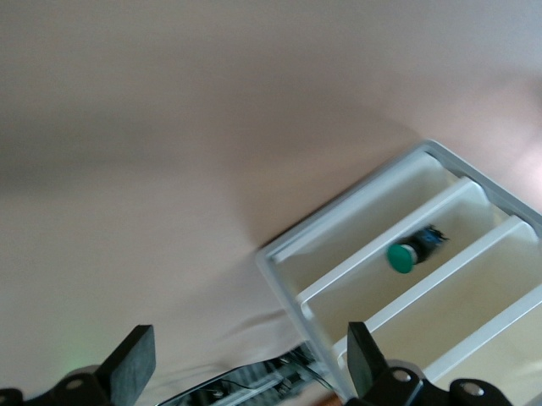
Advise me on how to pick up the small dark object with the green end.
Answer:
Grip it gently by its sides.
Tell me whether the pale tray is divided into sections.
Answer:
Yes, the tray is divided into several sections.
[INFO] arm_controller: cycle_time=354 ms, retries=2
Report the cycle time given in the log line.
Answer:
354 ms
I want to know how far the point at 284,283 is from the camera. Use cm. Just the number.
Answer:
39.7
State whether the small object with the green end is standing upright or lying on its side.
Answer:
It is lying on its side.
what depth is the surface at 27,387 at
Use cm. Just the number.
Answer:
40.5
